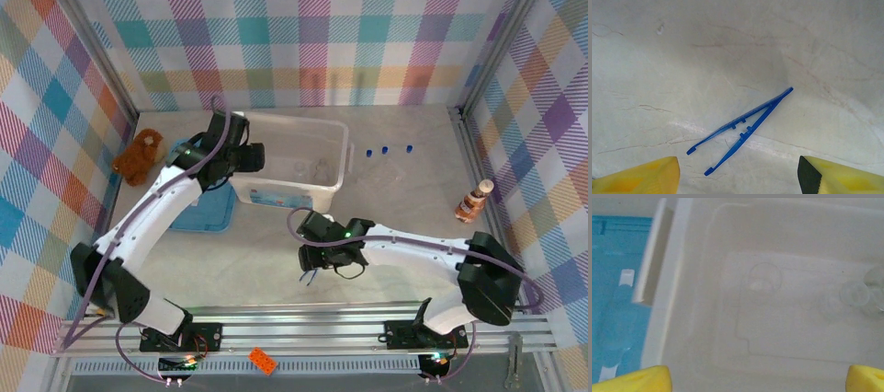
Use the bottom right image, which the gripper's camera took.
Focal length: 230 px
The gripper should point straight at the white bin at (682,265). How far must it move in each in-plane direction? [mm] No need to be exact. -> Lining up the fingers on the white bin at (682,265) means moving them 61mm to the left and 8mm up.
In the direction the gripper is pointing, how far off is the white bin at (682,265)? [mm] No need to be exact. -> The forward offset of the white bin at (682,265) from the gripper's fingertips along the gripper's axis is 111mm.
